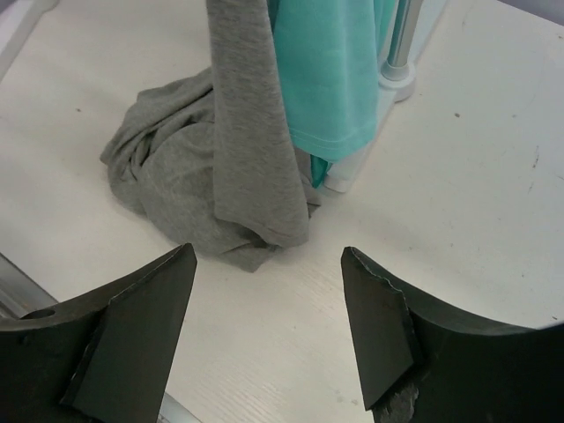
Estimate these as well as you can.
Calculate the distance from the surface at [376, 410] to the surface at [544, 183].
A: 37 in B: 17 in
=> B
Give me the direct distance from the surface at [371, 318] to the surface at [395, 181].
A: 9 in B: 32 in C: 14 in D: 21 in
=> C
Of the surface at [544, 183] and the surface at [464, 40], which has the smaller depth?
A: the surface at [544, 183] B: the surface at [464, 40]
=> A
